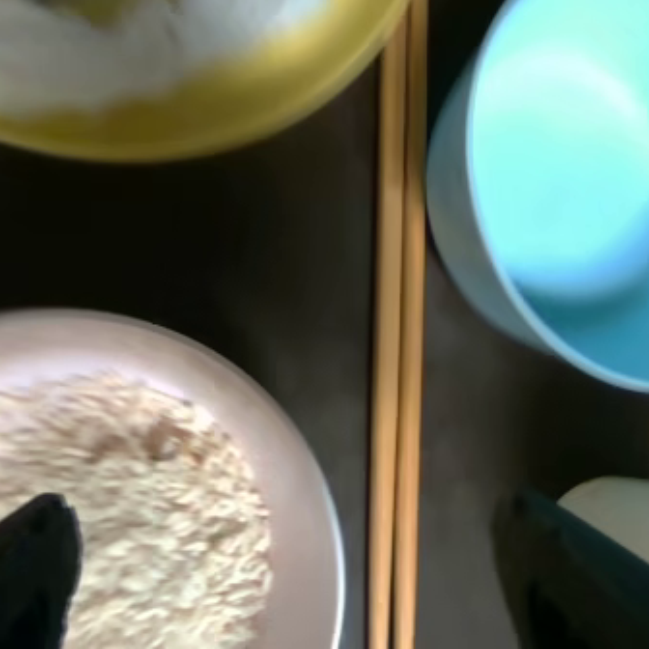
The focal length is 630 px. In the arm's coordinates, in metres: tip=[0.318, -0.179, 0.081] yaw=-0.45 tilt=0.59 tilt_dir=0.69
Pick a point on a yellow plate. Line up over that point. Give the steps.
Yellow plate: at (252, 95)
Spot straight below the gripper: (202, 449)
Offset right in the picture: about 0.010 m
Offset up in the picture: about 0.095 m
Picture right, in the arm's axes = (cos(yaw), sin(yaw)) = (cos(-0.45), sin(-0.45)) = (0.900, -0.435)
Picture up, in the arm's axes = (-sin(yaw), cos(yaw)) = (0.435, 0.900)
Move = offset right * picture right + offset up * picture up = 0.010 * (0.900, -0.435) + 0.095 * (0.435, 0.900) = (0.050, 0.081) m
New position = tip + move = (0.318, -0.179) + (0.050, 0.081) = (0.368, -0.098) m
Length of the move = sqrt(0.050^2 + 0.081^2) = 0.095 m
Lined up already (within 0.02 m)? 0.095 >= 0.02, so no
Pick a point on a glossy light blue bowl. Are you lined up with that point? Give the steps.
Glossy light blue bowl: at (634, 165)
Spot straight below the gripper: (202, 449)
Offset right in the picture: about 0.145 m
Offset up in the picture: about 0.090 m
Picture right, in the arm's axes = (cos(yaw), sin(yaw)) = (cos(-0.45), sin(-0.45)) = (0.900, -0.435)
Picture up, in the arm's axes = (-sin(yaw), cos(yaw)) = (0.435, 0.900)
Move = offset right * picture right + offset up * picture up = 0.145 * (0.900, -0.435) + 0.090 * (0.435, 0.900) = (0.170, 0.018) m
New position = tip + move = (0.318, -0.179) + (0.170, 0.018) = (0.488, -0.161) m
Length of the move = sqrt(0.170^2 + 0.018^2) = 0.171 m
Lined up (within 0.02 m)? 0.171 >= 0.02, so no
